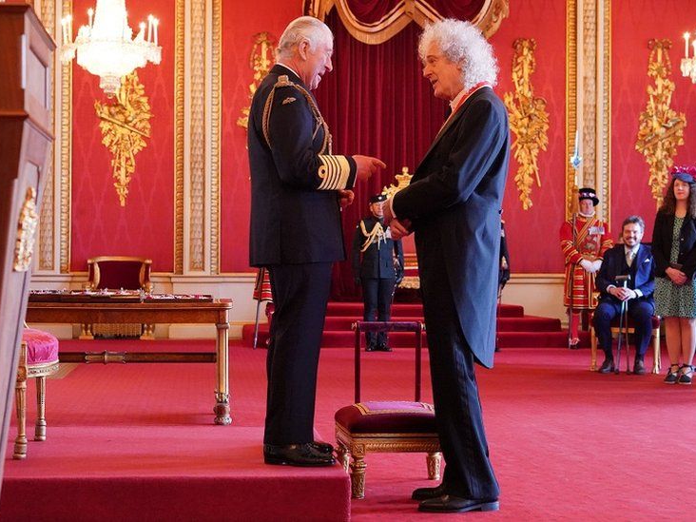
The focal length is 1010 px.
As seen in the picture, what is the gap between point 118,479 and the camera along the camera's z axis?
2869 mm

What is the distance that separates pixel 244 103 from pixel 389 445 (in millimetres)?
8451

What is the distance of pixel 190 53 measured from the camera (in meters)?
11.2

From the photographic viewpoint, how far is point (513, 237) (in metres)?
11.9

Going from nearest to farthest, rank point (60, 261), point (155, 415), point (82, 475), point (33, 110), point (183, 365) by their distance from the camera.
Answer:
point (33, 110), point (82, 475), point (155, 415), point (183, 365), point (60, 261)

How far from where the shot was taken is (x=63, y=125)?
1096 centimetres

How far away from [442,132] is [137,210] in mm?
8274

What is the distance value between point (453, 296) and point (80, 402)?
3383mm

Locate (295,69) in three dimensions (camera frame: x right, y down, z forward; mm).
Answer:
(-163, -591, 3113)

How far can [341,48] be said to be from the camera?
38.8 ft

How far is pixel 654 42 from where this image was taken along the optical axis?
39.1 feet

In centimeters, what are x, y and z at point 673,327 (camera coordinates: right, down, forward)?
(233, 48, 731)

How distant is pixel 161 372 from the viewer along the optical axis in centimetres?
778

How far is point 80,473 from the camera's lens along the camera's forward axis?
294cm

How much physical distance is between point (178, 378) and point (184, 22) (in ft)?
17.3

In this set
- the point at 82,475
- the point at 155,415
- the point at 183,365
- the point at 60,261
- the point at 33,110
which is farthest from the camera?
the point at 60,261

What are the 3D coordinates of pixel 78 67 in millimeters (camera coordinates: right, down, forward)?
(-2969, -2138, 11004)

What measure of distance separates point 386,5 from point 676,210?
5319 mm

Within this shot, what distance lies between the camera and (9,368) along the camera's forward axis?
2032 millimetres

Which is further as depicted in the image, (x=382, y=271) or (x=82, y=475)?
(x=382, y=271)

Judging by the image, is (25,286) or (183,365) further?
(183,365)

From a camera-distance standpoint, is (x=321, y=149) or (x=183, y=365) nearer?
(x=321, y=149)

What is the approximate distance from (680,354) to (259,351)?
13.6 feet
